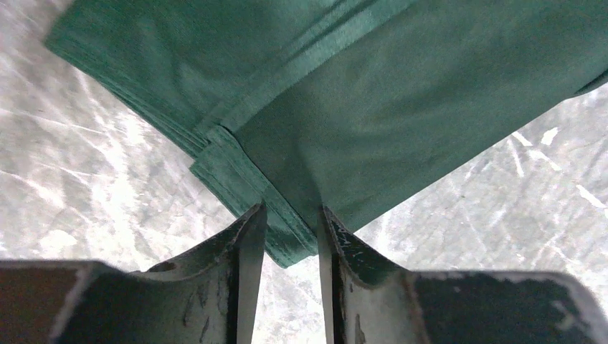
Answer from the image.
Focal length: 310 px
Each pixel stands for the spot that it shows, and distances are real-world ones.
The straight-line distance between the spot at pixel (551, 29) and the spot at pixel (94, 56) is 189 mm.
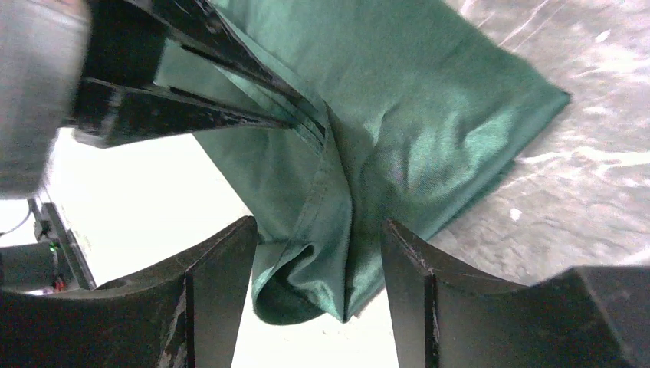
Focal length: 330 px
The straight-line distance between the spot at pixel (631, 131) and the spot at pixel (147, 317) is 162 mm.
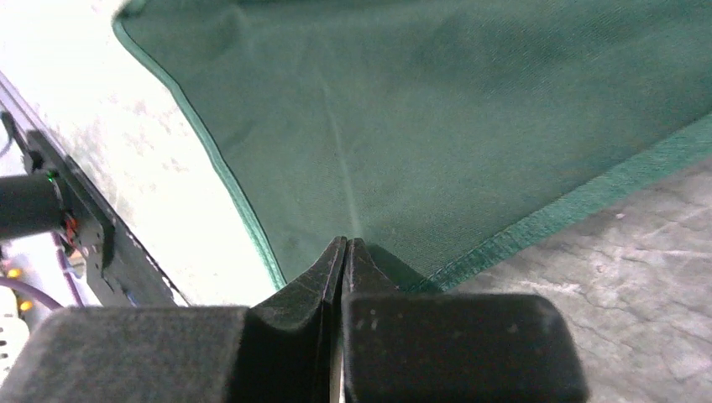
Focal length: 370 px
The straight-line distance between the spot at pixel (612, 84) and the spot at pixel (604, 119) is 10 mm.
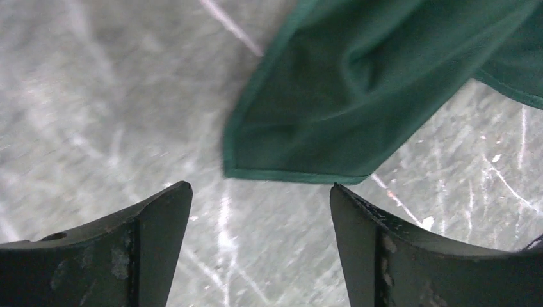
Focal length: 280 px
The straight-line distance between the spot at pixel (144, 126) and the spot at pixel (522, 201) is 335 mm.
